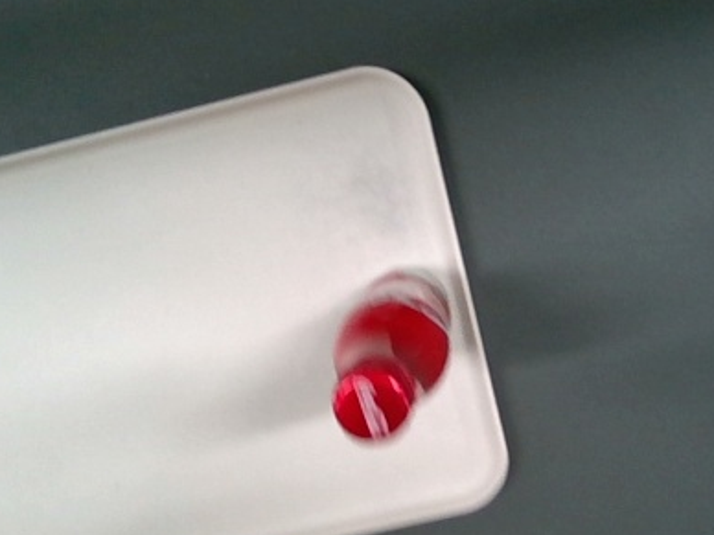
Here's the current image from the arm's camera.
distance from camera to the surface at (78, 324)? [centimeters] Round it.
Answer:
About 44 cm
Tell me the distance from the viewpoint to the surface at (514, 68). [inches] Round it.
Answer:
About 16 in
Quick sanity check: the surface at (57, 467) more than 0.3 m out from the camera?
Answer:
Yep
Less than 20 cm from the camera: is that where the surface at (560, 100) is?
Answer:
Nope
